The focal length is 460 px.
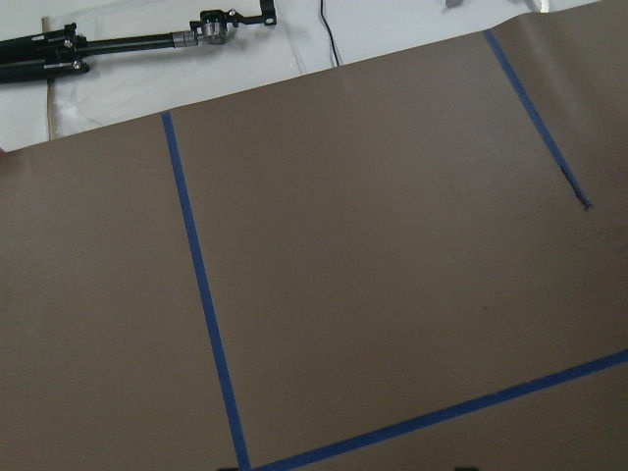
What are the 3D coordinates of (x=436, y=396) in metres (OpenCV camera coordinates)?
(0.110, 0.144, 0.414)

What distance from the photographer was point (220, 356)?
1.415ft

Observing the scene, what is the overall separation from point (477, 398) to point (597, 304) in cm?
15.1

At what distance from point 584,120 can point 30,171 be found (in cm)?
61.9

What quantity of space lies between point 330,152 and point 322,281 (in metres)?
0.146

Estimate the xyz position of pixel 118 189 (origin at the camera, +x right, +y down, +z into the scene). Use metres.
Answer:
(-0.212, -0.052, 0.493)

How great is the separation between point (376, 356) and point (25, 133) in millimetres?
571

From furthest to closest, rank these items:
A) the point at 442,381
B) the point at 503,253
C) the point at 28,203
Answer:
the point at 28,203 > the point at 503,253 > the point at 442,381

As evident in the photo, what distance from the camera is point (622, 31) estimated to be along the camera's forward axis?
1.808ft

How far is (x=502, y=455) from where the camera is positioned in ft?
1.302

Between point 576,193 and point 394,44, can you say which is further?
point 394,44

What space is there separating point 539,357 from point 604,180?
209 millimetres

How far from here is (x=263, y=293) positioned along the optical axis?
1.479ft

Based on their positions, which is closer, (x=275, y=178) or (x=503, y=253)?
(x=503, y=253)

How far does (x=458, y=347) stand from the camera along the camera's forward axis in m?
0.428

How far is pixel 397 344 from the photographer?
0.431m

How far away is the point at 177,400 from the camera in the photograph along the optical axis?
0.419 m

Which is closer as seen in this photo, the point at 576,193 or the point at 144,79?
the point at 576,193

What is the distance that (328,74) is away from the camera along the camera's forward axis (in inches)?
21.19

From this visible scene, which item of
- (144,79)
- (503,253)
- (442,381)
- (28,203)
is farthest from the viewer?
(144,79)

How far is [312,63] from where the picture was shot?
2.209ft

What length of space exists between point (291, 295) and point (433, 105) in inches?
10.65

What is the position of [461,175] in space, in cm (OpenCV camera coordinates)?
(15.8, -6.8, 48.9)
